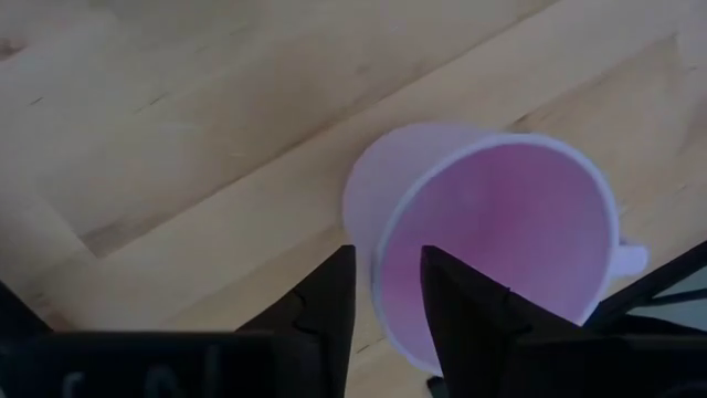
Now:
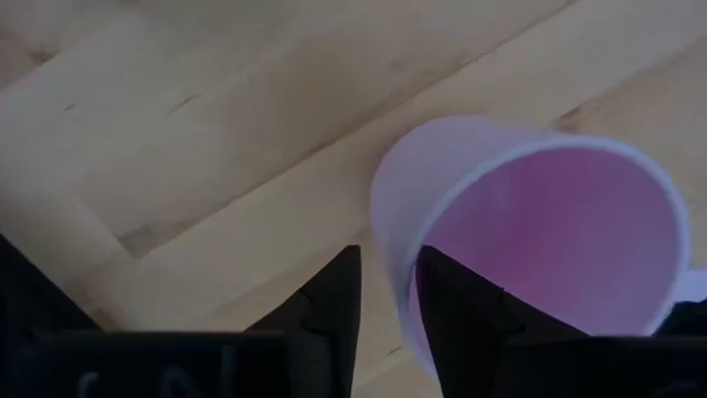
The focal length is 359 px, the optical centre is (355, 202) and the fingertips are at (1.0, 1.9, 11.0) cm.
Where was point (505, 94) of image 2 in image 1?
[462, 101]
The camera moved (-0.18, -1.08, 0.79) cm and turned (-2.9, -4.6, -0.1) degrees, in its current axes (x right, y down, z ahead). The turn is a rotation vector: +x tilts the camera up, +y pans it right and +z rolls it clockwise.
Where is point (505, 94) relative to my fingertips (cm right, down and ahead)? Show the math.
In image 1: (462, 101)
Lens distortion: small
Corrected for the turn = (462, 101) rotated by (2.9, 4.6, 0.1) degrees = (496, 78)
Parallax in y = 78 - 94 = -16 px
Pixels from centre = 78 - 202 = -124 px
Depth = (focal length × move down - pixels from centre × move ahead) / parallax = (359 × (-1.08) - (-124) × 0.79) / (-16) = (-387.72 - (-97.96)) / (-16) = -289.76 / (-16) = 18.1 cm
Right of the camera = (x - centre x) × depth / focal length = (505 - 355) × 18.1 / 359 = 7.6 cm
Down from the camera = (y - centre y) × depth / focal length = (94 - 202) × 18.1 / 359 = -5.4 cm
Offset = (right, down, depth) - fingertips = (7.6, -5.4, 18.1) - (1.0, 1.9, 11.0) = (6.6, -7.3, 7.1) cm
Between the fingers? no
